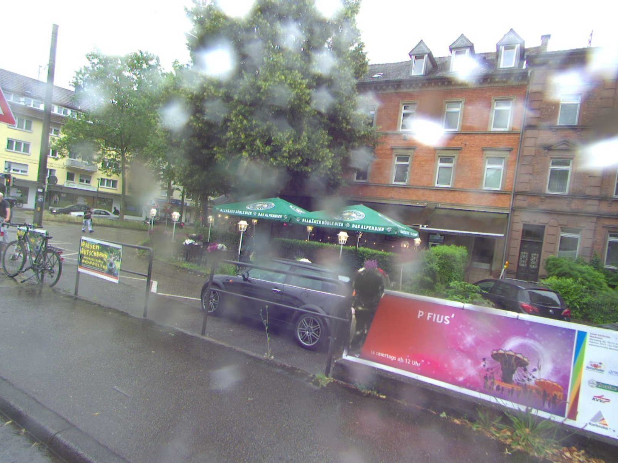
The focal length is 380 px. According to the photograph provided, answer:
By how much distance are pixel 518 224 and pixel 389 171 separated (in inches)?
332

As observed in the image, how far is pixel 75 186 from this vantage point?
5123 centimetres

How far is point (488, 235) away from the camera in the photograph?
20.0 meters

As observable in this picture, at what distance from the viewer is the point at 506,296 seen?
1130 cm

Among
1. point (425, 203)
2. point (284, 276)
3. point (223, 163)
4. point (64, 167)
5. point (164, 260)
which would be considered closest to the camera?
point (284, 276)

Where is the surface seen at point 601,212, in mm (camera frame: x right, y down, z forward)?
(15486, -964, 20459)

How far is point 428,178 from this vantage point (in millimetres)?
24760

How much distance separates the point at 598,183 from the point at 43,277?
2456 cm

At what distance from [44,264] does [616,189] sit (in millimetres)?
25126

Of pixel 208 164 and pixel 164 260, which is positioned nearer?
pixel 164 260

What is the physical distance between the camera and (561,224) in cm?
2114

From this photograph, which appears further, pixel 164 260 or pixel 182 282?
pixel 164 260

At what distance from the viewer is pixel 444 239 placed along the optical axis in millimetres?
24139

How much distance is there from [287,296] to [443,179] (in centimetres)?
2030

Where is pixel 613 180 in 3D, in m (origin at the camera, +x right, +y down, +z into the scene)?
(15.95, -2.56, 20.30)

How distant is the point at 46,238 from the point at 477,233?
19163 millimetres

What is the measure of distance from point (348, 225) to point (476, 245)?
1386cm

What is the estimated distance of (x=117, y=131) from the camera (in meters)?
32.1

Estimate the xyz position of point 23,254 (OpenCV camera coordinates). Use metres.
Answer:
(-5.87, 0.45, 7.73)

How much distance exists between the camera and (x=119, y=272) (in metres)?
6.17

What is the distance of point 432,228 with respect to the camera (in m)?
21.5

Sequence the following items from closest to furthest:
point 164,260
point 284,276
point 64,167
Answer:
point 284,276 < point 164,260 < point 64,167

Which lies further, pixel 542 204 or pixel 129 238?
pixel 129 238
